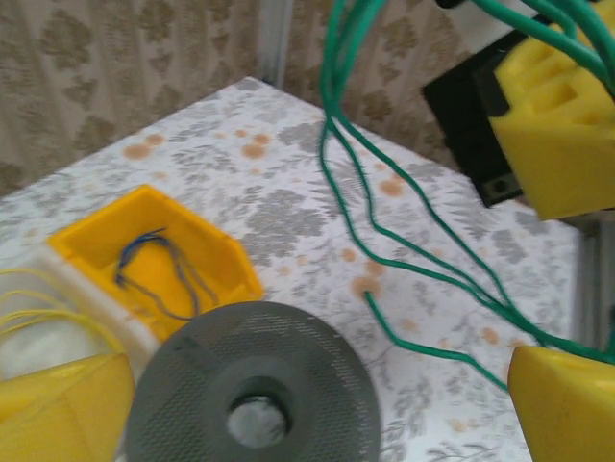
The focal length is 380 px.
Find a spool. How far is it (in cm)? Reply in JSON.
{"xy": [263, 365], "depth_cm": 32.1}
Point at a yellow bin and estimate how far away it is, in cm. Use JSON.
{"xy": [92, 243], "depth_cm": 38.9}
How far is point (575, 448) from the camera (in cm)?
7.1
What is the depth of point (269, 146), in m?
0.65
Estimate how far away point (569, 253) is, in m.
0.60
